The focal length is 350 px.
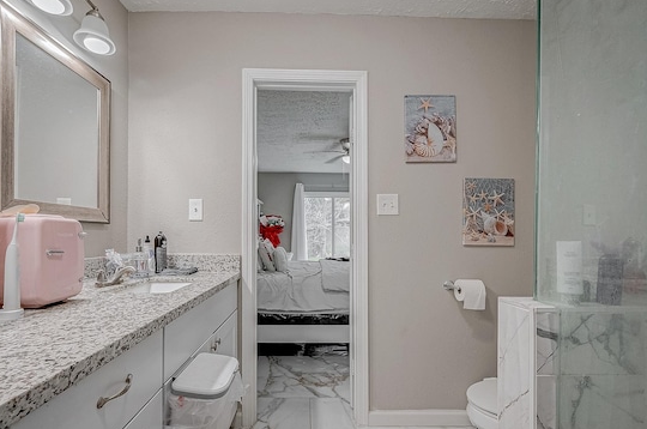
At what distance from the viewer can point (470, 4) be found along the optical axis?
1.93 metres

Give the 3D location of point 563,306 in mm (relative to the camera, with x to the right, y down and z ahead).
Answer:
(731, 282, 1068)

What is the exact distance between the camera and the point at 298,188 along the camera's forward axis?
6.46 meters

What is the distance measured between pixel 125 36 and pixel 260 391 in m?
2.26

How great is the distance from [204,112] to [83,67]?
0.57 meters

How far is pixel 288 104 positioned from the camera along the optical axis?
3263mm

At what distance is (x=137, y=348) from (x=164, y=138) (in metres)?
1.46

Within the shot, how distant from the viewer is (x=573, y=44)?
1035 mm

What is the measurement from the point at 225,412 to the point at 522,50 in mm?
2403

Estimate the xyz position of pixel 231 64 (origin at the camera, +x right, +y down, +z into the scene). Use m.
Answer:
(-0.52, -0.84, 1.95)

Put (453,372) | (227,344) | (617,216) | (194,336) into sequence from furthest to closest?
(453,372)
(227,344)
(194,336)
(617,216)

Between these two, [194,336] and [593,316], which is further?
[194,336]

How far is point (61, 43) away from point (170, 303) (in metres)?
1.25

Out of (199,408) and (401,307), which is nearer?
(199,408)

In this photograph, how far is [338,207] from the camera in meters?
6.71

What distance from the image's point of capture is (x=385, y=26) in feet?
6.62

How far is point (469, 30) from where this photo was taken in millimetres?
2054

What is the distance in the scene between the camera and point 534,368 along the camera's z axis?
1.08 m

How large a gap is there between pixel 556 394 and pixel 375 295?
0.98 metres

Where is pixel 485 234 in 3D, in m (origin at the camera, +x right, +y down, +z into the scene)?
(0.92, 0.12, 1.99)

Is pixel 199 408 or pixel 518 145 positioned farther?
pixel 518 145

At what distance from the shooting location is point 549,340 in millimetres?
1087

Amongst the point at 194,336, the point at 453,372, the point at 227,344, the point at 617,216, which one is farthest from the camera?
the point at 453,372
